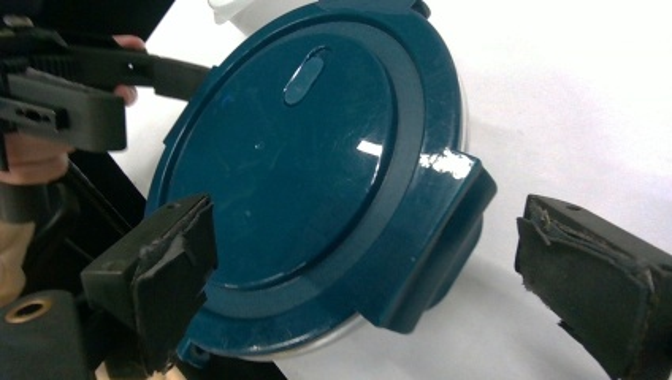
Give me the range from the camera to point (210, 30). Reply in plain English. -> The camera is 36.1 centimeters from point (210, 30).
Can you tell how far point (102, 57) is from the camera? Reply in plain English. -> 19.1 centimeters, roughly.
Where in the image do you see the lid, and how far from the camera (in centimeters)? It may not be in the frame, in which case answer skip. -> (292, 159), 12.1 centimeters
